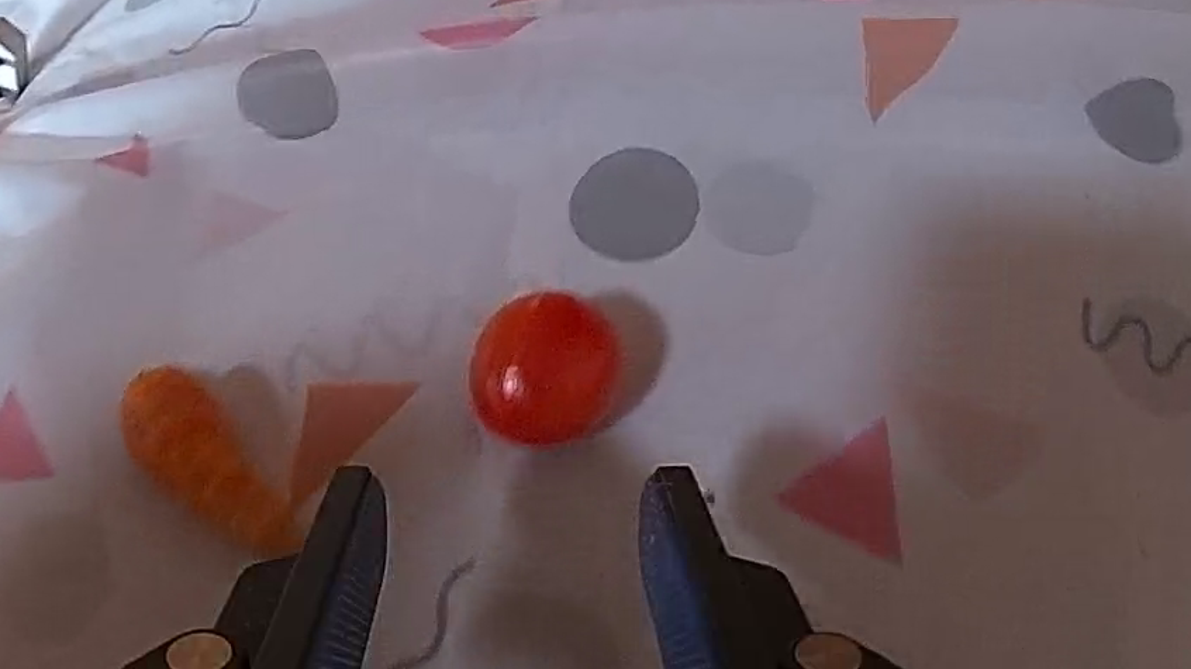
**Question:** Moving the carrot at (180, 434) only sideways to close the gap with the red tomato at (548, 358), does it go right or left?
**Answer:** right

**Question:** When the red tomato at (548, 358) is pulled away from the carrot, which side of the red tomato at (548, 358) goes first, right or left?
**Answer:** right

